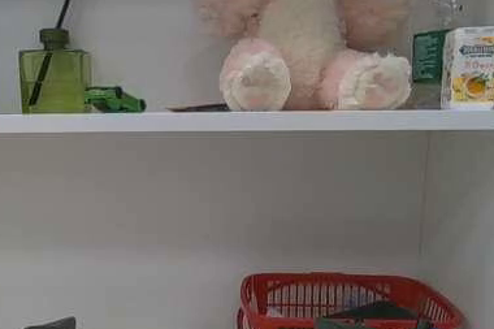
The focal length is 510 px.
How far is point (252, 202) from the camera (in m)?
0.74
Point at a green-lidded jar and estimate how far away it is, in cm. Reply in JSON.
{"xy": [68, 78], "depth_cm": 69.6}
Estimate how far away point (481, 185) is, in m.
0.56
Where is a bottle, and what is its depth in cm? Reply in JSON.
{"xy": [446, 4], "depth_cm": 53.9}
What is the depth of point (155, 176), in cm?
74.8
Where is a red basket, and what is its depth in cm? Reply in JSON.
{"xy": [267, 294], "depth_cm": 74.5}
